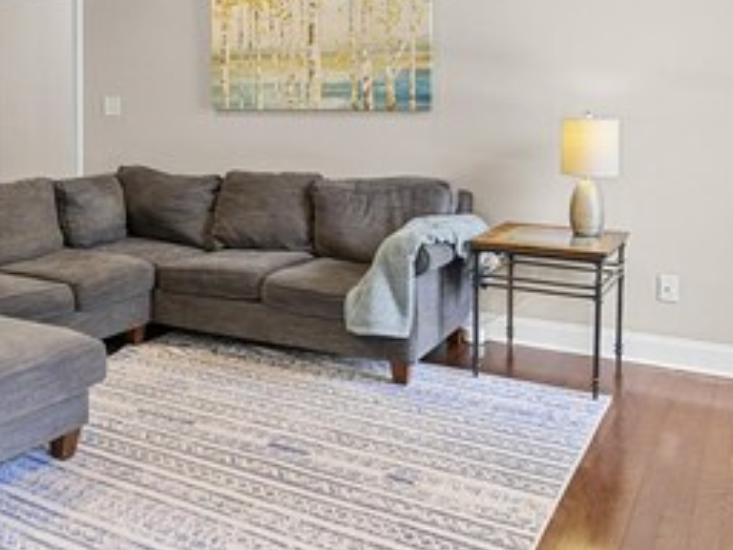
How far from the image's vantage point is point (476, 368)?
413 centimetres

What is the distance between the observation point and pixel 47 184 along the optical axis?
4.35 m

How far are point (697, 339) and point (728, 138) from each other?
2.97 ft

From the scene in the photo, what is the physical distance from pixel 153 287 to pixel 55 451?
58.9 inches

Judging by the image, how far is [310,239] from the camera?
180 inches

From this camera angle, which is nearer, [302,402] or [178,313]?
[302,402]

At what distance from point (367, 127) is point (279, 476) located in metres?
2.41

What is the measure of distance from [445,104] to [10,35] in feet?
13.4

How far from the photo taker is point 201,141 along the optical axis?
5.19 meters

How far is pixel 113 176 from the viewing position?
15.9ft

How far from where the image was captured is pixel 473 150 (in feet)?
15.1

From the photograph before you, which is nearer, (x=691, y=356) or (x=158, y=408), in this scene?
(x=158, y=408)

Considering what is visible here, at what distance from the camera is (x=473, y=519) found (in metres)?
2.80

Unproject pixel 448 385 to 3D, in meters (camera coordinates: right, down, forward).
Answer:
(0.31, 0.45, 3.95)

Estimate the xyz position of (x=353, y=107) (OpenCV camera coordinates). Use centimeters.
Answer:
(-8, -93, 479)

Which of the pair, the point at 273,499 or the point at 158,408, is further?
the point at 158,408

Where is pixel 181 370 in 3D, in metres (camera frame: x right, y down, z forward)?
(-0.84, 0.43, 3.90)

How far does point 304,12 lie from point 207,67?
0.73 meters

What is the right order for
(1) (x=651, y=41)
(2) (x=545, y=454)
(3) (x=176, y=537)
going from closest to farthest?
1. (3) (x=176, y=537)
2. (2) (x=545, y=454)
3. (1) (x=651, y=41)

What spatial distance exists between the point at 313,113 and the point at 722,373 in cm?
228

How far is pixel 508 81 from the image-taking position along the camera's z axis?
14.7ft

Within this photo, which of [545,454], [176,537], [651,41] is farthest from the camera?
[651,41]

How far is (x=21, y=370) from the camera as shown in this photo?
8.32 feet
